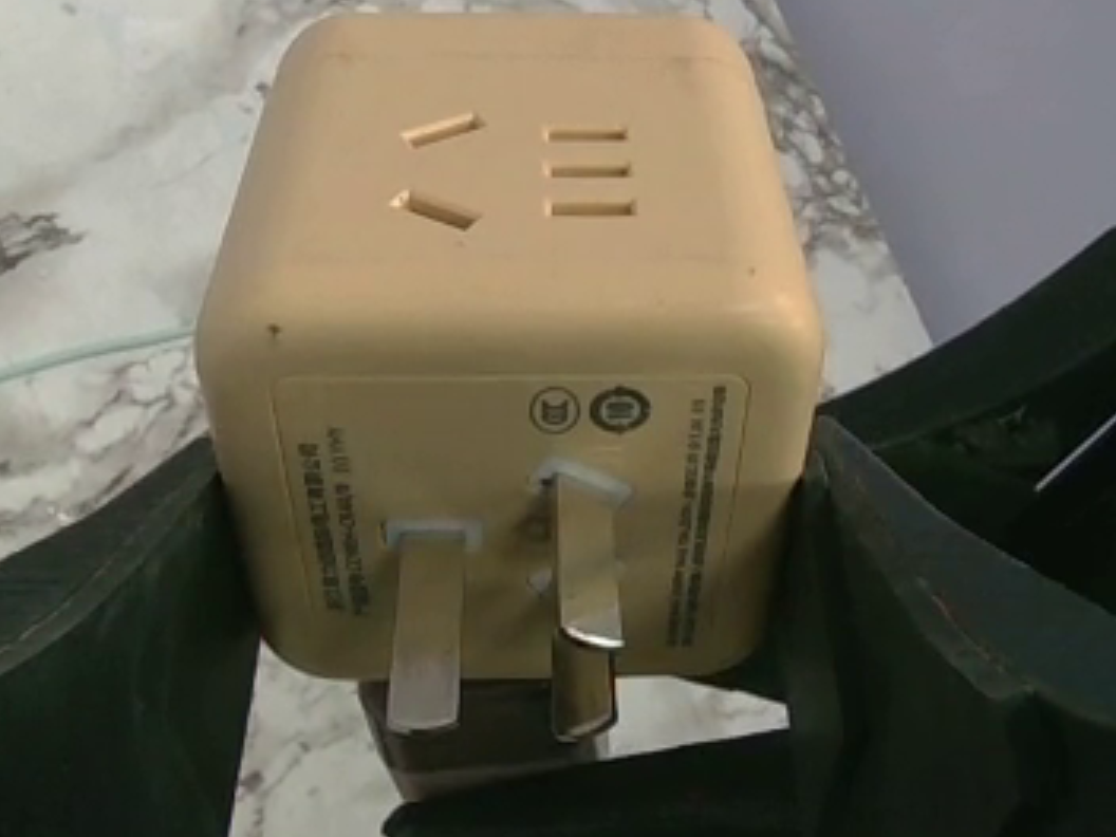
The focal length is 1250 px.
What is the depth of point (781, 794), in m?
0.144
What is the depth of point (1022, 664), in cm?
7.9
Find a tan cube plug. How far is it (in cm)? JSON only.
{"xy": [508, 334], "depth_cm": 10.6}
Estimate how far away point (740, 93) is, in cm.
13.4
